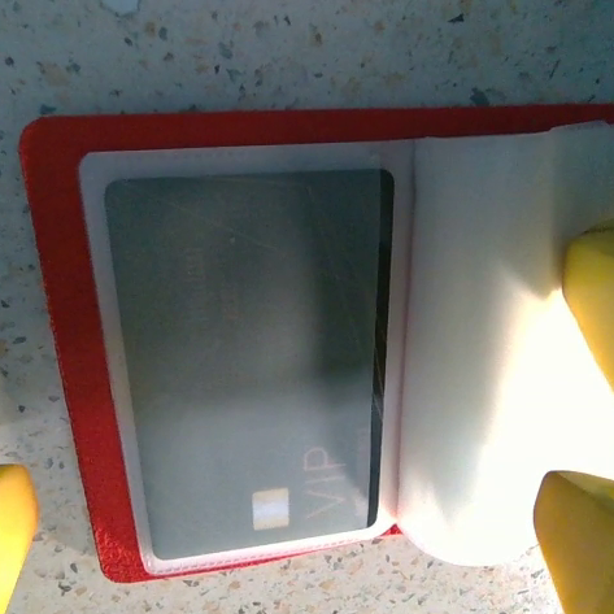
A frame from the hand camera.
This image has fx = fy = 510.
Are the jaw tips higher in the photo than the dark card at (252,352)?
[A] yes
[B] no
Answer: B
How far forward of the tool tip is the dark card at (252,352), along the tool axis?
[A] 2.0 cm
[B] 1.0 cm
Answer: A
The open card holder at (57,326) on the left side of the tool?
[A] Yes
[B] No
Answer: A
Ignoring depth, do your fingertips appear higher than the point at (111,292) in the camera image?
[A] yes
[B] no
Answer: B
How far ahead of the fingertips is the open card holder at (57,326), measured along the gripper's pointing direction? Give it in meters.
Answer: 0.018 m
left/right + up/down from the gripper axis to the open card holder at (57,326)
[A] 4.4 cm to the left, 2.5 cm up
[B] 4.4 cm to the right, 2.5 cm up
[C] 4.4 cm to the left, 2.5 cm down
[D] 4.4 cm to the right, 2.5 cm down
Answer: A
